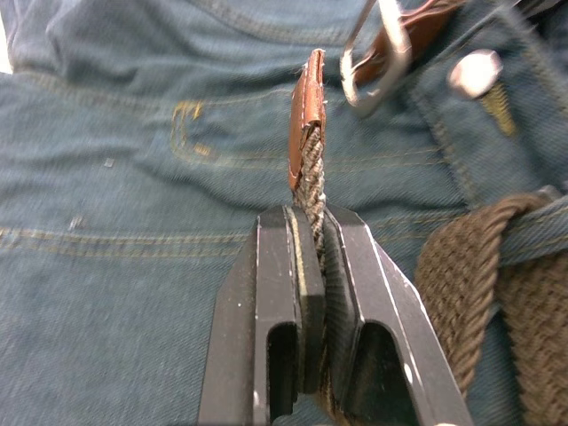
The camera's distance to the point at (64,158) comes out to 186 millimeters.
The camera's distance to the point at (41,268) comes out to 168 millimeters.
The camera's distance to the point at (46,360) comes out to 155 millimeters.
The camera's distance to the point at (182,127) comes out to 186 millimeters.
